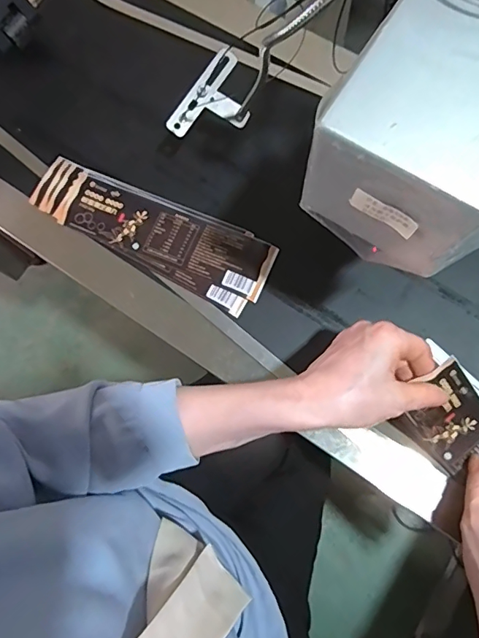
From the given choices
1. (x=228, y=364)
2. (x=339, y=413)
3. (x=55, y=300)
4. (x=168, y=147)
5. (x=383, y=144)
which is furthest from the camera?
(x=55, y=300)

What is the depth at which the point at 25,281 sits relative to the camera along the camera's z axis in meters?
1.197

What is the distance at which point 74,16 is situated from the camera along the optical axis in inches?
21.85

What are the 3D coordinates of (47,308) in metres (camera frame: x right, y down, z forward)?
(-0.488, -0.027, 1.198)

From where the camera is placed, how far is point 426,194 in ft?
0.767

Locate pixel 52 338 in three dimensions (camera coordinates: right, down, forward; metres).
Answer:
(-0.478, 0.049, 1.202)

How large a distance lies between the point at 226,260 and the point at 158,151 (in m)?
0.160

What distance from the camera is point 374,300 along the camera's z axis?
47.9 cm

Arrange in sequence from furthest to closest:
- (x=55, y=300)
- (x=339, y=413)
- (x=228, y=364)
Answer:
(x=55, y=300), (x=228, y=364), (x=339, y=413)

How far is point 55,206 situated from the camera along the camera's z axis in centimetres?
51.8

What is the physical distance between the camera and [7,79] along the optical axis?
22.26 inches

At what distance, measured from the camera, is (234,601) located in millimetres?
402

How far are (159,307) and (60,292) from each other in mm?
798

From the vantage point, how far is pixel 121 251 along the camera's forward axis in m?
0.503

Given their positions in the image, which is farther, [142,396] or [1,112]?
[1,112]

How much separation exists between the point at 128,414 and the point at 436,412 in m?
0.264

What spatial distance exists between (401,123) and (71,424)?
0.296m

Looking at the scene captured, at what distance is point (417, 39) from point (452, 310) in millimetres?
296

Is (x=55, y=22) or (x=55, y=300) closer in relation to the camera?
(x=55, y=22)

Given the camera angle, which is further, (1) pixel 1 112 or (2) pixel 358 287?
(1) pixel 1 112

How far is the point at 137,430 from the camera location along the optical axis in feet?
1.159

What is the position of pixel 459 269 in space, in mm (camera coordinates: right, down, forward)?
(223, -50, 476)

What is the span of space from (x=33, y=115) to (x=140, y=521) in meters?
0.465
